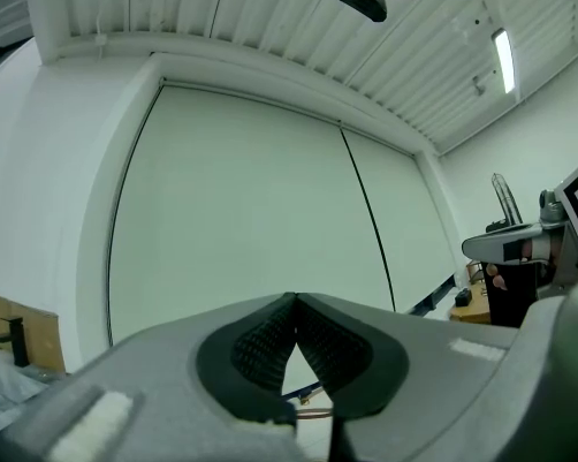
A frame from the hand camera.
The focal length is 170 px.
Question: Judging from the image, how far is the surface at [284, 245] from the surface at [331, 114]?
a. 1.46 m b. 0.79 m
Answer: a

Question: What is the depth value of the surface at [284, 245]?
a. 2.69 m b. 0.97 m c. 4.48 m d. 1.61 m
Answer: b

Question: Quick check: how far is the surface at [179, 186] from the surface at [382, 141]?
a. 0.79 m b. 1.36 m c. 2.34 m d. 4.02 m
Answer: c

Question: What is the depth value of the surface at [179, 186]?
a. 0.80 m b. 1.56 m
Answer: a

